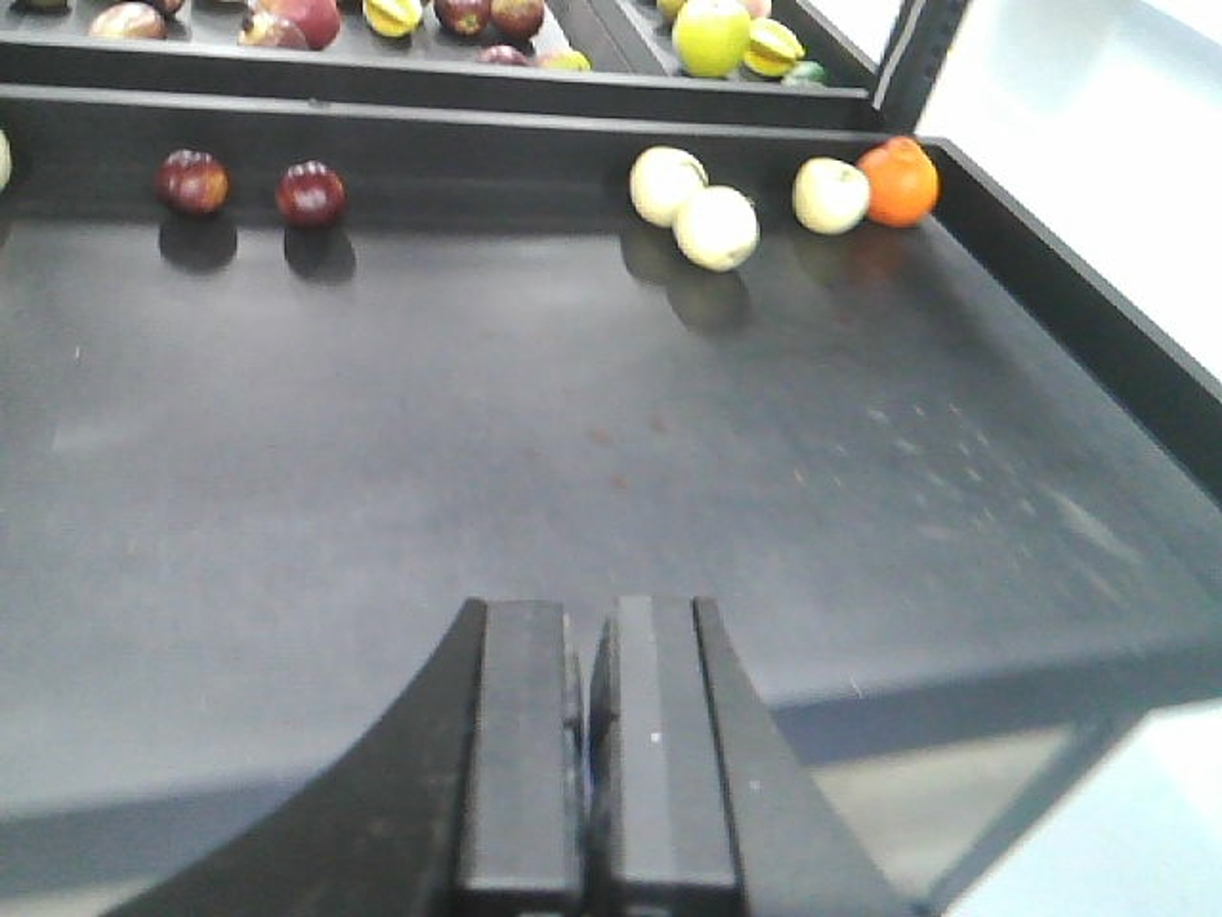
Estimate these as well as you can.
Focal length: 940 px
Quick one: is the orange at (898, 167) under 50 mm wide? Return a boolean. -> false
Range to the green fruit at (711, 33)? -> 1253 mm
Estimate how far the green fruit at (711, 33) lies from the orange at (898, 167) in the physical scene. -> 364 mm
